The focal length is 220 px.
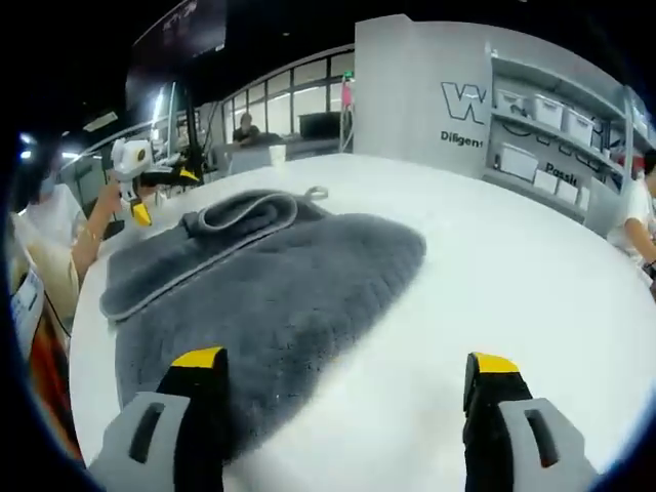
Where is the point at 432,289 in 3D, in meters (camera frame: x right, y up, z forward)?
(0.092, -0.034, 0.200)

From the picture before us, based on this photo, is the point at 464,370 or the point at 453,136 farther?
the point at 453,136

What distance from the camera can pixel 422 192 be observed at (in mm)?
482

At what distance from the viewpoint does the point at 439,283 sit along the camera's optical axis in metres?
0.206

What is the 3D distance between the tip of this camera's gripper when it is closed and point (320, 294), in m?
0.067

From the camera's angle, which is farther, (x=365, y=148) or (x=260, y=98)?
(x=260, y=98)

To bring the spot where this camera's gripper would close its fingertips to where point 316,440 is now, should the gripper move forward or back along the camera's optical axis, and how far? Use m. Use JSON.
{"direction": "back", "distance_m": 0.037}

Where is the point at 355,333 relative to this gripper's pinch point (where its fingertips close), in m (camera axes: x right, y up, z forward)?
(0.001, -0.004, 0.029)

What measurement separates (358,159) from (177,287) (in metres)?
0.894

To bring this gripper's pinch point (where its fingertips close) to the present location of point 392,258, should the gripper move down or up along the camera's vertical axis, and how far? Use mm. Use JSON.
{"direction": "up", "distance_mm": 52}

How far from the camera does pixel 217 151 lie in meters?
3.307

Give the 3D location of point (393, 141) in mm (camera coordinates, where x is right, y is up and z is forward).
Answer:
(660, 1388, 2335)

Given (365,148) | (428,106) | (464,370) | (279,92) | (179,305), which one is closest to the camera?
(464,370)

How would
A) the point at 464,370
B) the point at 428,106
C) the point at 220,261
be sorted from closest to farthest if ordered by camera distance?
the point at 464,370 → the point at 220,261 → the point at 428,106

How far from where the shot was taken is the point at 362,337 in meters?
0.156

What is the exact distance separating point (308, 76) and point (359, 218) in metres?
4.486

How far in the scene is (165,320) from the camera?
0.152m

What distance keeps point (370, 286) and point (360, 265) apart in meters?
0.030

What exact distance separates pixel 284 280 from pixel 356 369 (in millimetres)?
109

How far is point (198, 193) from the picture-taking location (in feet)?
1.790

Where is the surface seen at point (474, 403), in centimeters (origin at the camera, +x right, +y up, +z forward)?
(5.6, -6.1, 6.1)

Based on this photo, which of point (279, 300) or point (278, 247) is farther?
point (278, 247)

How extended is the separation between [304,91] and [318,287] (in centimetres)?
455.6

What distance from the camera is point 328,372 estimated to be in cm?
13.1

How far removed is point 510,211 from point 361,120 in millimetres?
2509

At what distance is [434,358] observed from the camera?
0.445 feet

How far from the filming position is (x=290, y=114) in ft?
12.440
